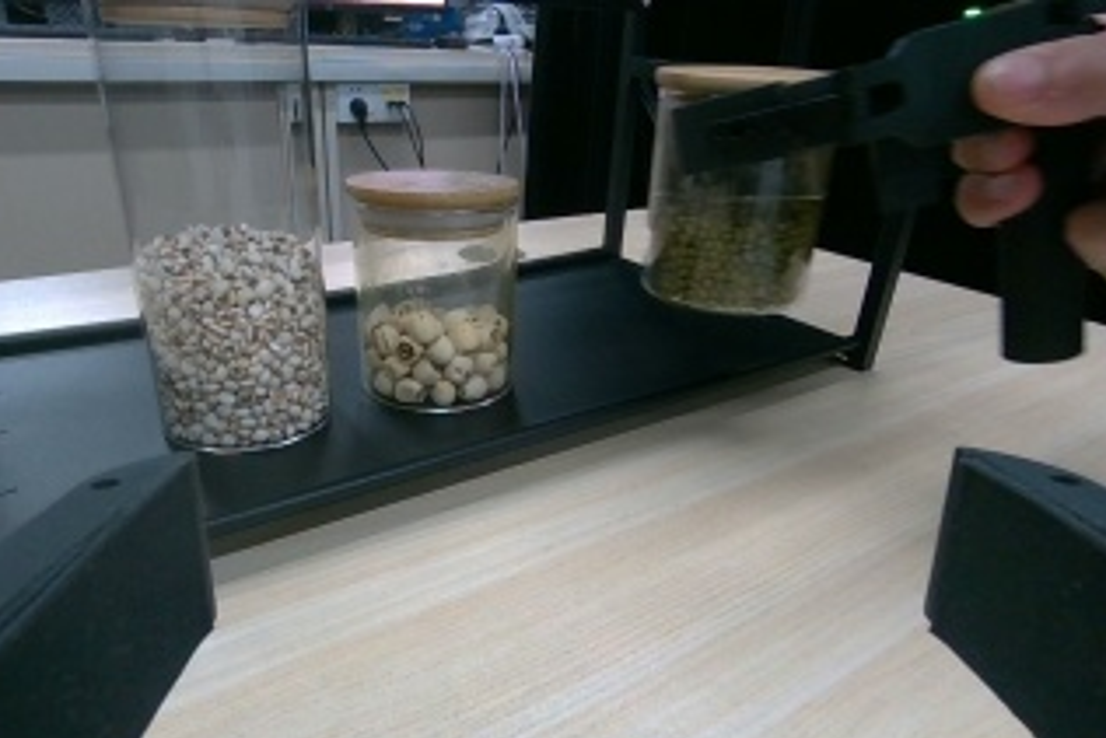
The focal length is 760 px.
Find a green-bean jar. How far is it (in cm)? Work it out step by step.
Position in the image: (733, 194)
Edges: (653, 185), (824, 194)
Apparent span = √((824 - 653)² + (194 - 185)²) = 171 px
Actual span ≈ 6.4 cm
Distance from the camera = focal length × actual span / apparent span = 760 × 6.4 / 171 = 28.4 cm
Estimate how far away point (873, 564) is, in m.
0.246
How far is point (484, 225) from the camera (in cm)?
29.6
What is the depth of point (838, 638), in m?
0.214
